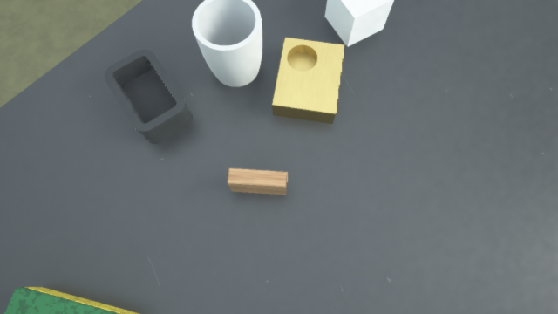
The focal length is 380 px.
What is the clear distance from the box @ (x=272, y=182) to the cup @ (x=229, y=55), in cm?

9.4 cm

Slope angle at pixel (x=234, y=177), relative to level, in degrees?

0°

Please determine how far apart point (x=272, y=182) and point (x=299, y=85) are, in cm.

10.5 cm

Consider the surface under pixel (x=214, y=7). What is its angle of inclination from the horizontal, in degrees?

90°

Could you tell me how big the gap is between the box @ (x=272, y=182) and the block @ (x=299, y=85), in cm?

6.7 cm

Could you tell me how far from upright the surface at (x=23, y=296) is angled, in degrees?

90°

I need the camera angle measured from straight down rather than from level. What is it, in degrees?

19°

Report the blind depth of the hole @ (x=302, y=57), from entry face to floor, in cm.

1.4 cm

